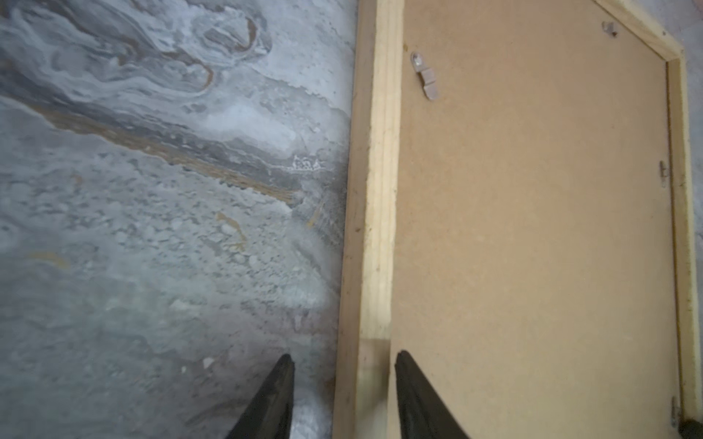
**Find the real distance, not the image one, between pixel (276, 175) and pixel (180, 218). Say it as you would aloud.**
four centimetres

**between pixel (583, 15) and pixel (323, 290) which is further from camera**
pixel (583, 15)

**what is distance of pixel (51, 81) to the camera
Say it as you would aloud.**
eight centimetres

**Not the pixel distance, the real one: how far is pixel (583, 15) from pixel (437, 405)? Say it as you would aloud.**
twenty-nine centimetres

**Please give distance of pixel (534, 374) from pixel (51, 81). Say it as you would aloud.**
twenty-five centimetres

**How far does the camera sit from pixel (437, 405)? Say it as you would aloud.**
seven centimetres

**Could you estimate how far pixel (276, 175) is from the camera? Say it as you would aloud.**
ten centimetres

